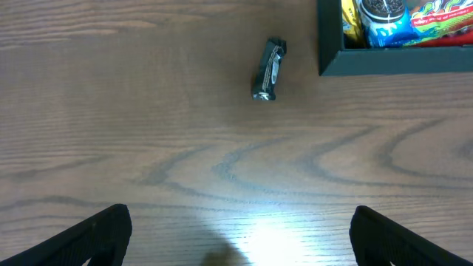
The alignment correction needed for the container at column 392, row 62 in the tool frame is 168 millimetres right and 28 millimetres up.
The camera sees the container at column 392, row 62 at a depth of 260 millimetres.
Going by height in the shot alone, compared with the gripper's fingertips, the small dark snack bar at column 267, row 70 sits higher.
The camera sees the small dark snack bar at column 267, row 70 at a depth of 300 millimetres.
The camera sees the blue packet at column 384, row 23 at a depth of 238 millimetres.
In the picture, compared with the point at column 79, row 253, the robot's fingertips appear higher.
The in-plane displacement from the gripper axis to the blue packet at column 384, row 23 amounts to 147 millimetres right and 67 millimetres up.
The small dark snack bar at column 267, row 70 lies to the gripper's right.
